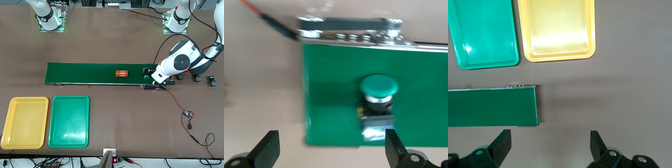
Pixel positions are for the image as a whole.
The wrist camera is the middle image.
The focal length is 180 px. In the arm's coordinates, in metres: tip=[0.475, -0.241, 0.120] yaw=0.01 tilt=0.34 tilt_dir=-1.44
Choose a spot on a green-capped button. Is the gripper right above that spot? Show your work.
Green-capped button: at (377, 103)
Spot straight below the gripper: (333, 94)
Offset right in the image ≈ 0.052 m
Offset up in the image ≈ -0.005 m
Image right, in the arm's axes = (cos(yaw), sin(yaw)) = (cos(0.01), sin(0.01)) = (1.000, 0.010)
Image up, in the arm's axes = (-sin(yaw), cos(yaw)) = (-0.010, 1.000)
Move = offset right × image right + offset up × image up = 0.052 × (1.000, 0.010) + (-0.005) × (-0.010, 1.000) = (0.052, -0.004) m
Target = tip + move = (0.475, -0.241) + (0.052, -0.004) = (0.527, -0.245) m
Distance to move = √(0.052² + (-0.004)²) = 0.052 m
Lined up (within 0.02 m)? 0.052 ≥ 0.02, so no
